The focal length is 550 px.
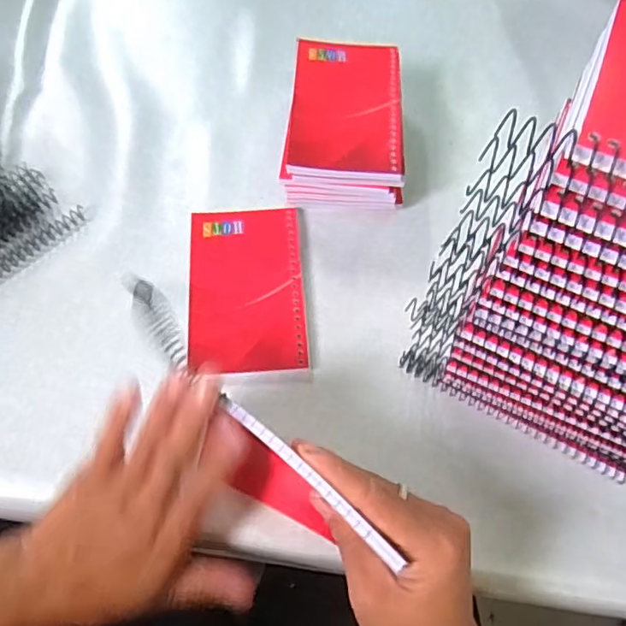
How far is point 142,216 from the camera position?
1.373 ft

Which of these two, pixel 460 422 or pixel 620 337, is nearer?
pixel 620 337

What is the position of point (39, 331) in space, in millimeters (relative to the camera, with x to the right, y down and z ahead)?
(-188, 13, 380)

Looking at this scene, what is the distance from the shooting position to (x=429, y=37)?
1.703ft

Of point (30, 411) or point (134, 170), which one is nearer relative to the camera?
point (30, 411)

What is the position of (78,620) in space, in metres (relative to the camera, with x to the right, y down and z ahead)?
(-0.120, 0.158, 0.283)

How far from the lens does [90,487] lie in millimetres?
294

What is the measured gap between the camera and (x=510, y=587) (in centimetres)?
31.4

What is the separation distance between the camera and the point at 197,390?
0.274m

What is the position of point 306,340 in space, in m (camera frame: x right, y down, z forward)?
(-0.004, 0.019, 0.374)

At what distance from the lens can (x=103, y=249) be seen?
40.7cm

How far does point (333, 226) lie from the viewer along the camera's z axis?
1.384ft

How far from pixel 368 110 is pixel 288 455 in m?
0.263

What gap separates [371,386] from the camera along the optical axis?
36.5 centimetres

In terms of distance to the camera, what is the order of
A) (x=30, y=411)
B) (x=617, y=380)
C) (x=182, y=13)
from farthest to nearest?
1. (x=182, y=13)
2. (x=30, y=411)
3. (x=617, y=380)

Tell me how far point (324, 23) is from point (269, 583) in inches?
20.00

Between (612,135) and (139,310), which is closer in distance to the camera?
(612,135)

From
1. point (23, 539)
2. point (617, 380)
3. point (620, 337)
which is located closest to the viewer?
point (620, 337)

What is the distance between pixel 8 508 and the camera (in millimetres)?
333

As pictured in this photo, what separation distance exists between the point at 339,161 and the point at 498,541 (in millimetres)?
262

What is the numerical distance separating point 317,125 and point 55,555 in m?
0.314

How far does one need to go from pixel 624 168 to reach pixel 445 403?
0.218m

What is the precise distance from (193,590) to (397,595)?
117mm
